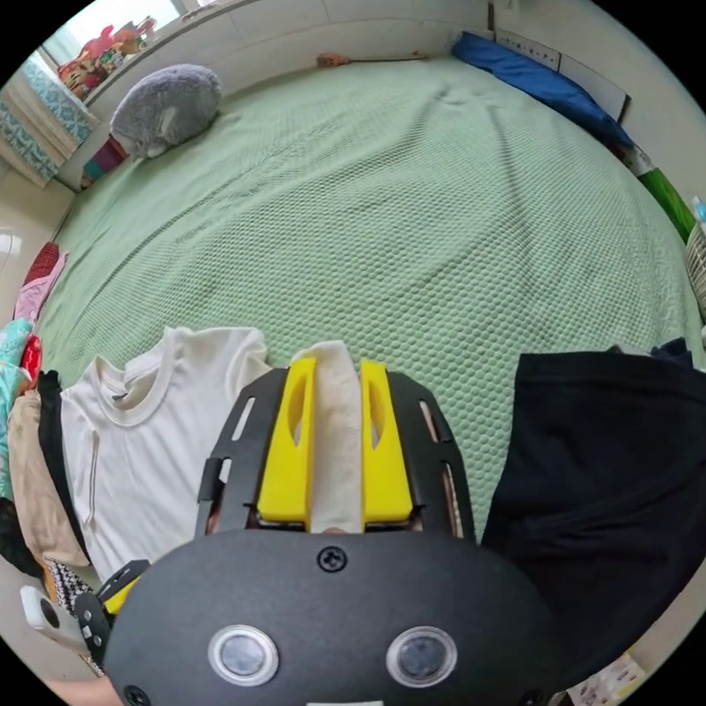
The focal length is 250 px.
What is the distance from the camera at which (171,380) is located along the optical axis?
0.717 feet

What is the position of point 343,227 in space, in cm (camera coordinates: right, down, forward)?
(-0.9, -12.9, 23.8)

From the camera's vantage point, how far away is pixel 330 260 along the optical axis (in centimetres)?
22.7

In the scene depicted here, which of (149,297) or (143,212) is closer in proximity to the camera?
(149,297)

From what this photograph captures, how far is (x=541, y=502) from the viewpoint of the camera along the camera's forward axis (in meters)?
0.100

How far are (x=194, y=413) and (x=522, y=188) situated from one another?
448 mm

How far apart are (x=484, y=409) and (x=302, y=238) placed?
0.764 feet

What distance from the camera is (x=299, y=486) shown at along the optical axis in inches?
2.46

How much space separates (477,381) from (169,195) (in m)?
0.623

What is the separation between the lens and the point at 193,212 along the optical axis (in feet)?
1.050

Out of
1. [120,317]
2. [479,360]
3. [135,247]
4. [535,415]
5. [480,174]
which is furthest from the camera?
[135,247]

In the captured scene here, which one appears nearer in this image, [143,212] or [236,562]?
[236,562]

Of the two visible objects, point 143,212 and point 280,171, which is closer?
point 280,171

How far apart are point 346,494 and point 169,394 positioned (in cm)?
20.8

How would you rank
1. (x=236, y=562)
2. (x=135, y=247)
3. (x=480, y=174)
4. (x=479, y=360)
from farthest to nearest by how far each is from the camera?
1. (x=135, y=247)
2. (x=480, y=174)
3. (x=479, y=360)
4. (x=236, y=562)

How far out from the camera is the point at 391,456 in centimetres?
7.3

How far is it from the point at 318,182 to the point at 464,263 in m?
0.207

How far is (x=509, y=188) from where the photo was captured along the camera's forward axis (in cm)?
22.7

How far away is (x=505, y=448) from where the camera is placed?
0.152 m

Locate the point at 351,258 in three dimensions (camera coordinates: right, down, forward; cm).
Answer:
(-0.1, -8.9, 22.4)

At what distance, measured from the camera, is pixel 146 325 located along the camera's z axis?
254 millimetres

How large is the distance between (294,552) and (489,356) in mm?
182

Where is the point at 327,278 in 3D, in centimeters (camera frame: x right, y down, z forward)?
(-2.3, -6.8, 22.1)
